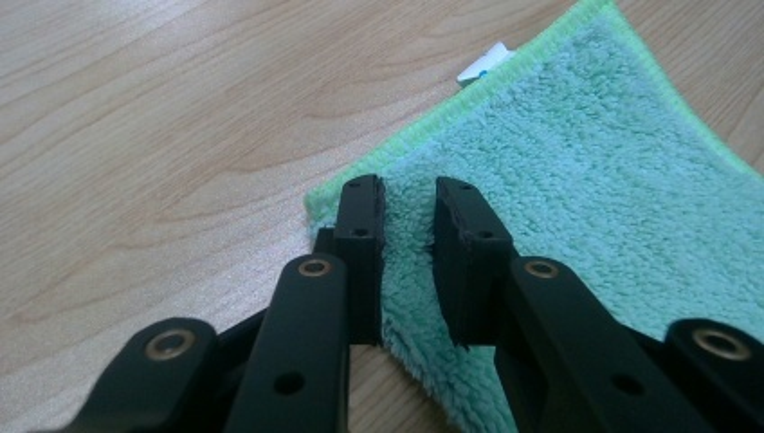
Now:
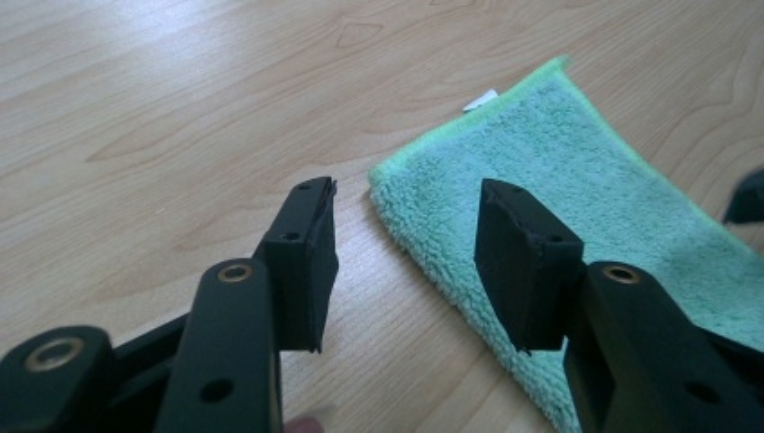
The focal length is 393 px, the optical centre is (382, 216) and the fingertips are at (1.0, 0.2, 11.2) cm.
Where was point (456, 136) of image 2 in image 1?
[439, 132]
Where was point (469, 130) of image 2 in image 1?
[460, 120]
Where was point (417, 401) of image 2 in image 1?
out of view
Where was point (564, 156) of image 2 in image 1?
[608, 145]
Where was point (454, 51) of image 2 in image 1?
out of view
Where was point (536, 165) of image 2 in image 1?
[564, 162]
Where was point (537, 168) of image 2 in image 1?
[567, 168]
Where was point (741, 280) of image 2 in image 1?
out of view
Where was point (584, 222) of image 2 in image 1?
[637, 251]
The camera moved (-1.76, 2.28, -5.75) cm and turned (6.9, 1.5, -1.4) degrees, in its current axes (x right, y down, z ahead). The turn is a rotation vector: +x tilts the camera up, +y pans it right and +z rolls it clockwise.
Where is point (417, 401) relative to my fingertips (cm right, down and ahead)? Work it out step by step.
Match in image 1: out of view, so can't triangulate
Depth by eye ≈ 13.4 cm
Right of the camera = (x - centre x) × depth / focal length = (417 - 382) × 13.4 / 393 = 1.2 cm
Down from the camera = (y - centre y) × depth / focal length = (401 - 216) × 13.4 / 393 = 6.3 cm
From the fingertips = (right, down, depth) - fingertips = (1.2, 6.3, 13.4) - (1.0, 0.2, 11.2) = (0.2, 6.1, 2.2) cm
Is that point where the fingertips would close? no
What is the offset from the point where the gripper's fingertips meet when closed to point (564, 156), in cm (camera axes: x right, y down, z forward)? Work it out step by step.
Match in image 1: (608, 145)
Lens distortion: small
With the camera's turn undone = (608, 145) rotated by (-6.9, -1.5, 1.4) degrees = (593, 199)
Parallax in y = 199 - 156 = 43 px
Pixels from centre = 199 - 216 = -17 px
Depth = (focal length × move down - pixels from centre × move ahead) / parallax = (393 × 2.28 - (-17) × (-5.75)) / 43 = (896.04 - 97.75) / 43 = 798.29 / 43 = 18.6 cm
Right of the camera = (x - centre x) × depth / focal length = (564 - 382) × 18.6 / 393 = 8.6 cm
Down from the camera = (y - centre y) × depth / focal length = (156 - 216) × 18.6 / 393 = -2.8 cm
From the fingertips = (right, down, depth) - fingertips = (8.6, -2.8, 18.6) - (1.0, 0.2, 11.2) = (7.6, -3.0, 7.4) cm
Is that point where the fingertips would close? no
